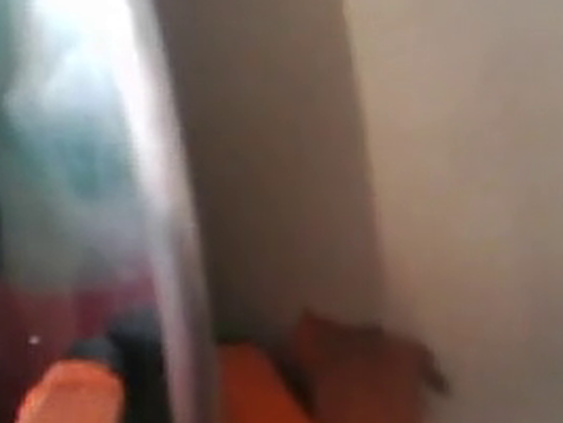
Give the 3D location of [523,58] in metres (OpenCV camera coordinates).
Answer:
(0.019, -0.012, 0.084)

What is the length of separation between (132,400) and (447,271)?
0.04m

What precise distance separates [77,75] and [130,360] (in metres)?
0.04

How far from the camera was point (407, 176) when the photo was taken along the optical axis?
9.6 centimetres

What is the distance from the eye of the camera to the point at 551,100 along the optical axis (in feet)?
0.28

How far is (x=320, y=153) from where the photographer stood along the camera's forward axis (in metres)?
0.10

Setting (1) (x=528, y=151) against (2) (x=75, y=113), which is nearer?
(1) (x=528, y=151)

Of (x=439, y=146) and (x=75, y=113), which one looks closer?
(x=439, y=146)

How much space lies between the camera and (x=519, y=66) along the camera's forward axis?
0.08 meters

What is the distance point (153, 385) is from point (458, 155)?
0.05 m

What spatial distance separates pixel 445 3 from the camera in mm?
86

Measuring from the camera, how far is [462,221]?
9.4 cm

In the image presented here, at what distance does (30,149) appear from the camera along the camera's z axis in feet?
0.41

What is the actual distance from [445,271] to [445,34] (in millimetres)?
23

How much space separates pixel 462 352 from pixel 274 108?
2.9 centimetres

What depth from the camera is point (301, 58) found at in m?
0.10

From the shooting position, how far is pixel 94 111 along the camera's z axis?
0.12 meters

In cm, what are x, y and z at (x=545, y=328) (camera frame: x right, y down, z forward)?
(2.2, 1.0, 9.4)

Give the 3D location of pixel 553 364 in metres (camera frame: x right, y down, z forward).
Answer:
(0.023, 0.013, 0.095)

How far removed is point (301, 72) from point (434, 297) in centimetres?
2.4
